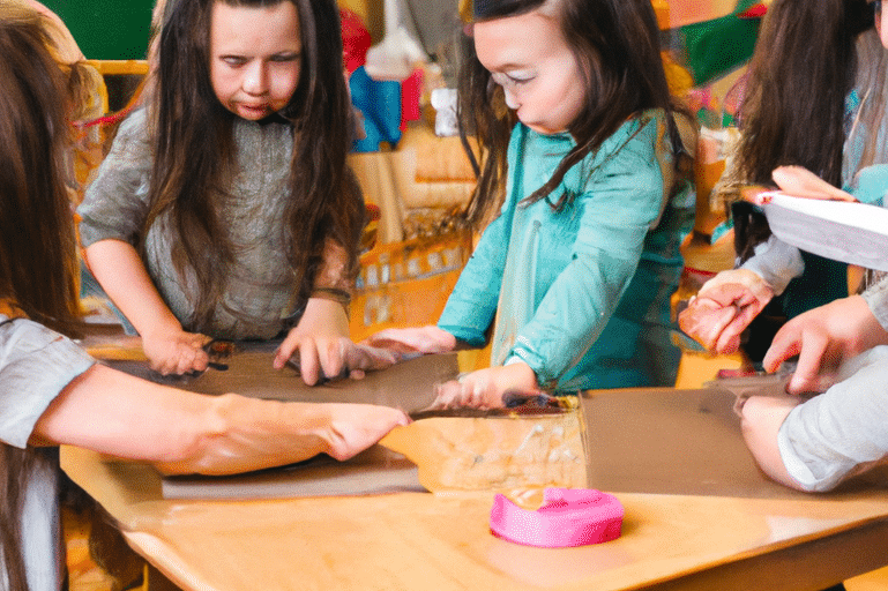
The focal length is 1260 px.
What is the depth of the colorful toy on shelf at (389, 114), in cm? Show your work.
Opposite edges: (362, 65), (362, 152)
Physical size: about 24.7 cm
Size in pixels = 152 - 65 = 87 px
Depth = focal length * physical size / size in pixels = 1260 * 24.7 / 87 = 357.7 cm
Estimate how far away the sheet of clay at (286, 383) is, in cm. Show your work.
Opposite edges: (104, 361), (453, 379)
Physical size: about 28.9 cm
Size in pixels = sqrt((453 - 104)^2 + (379 - 361)^2) = 349 px
Depth = focal length * physical size / size in pixels = 1260 * 28.9 / 349 = 104.3 cm
